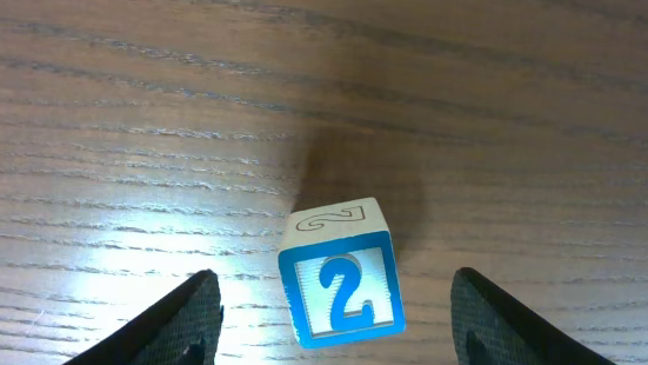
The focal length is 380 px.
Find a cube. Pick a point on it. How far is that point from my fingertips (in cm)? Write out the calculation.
Where the fingertips would meet: at (329, 298), depth ≈ 9.5 cm
Cube: at (338, 265), depth ≈ 9.7 cm
Forward = object depth - fingertip depth = 9.7 - 9.5 = 0.2 cm
Right of the fingertips ≈ 0.2 cm
Down from the fingertips ≈ -0.8 cm
Total distance = sqrt(forward^2 + right^2 + down^2) = sqrt(0.2^2 + 0.2^2 + (-0.8)^2) = 0.8 cm
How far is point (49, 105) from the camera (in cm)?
12.0
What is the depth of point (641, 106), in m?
0.121
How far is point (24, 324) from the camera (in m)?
0.134
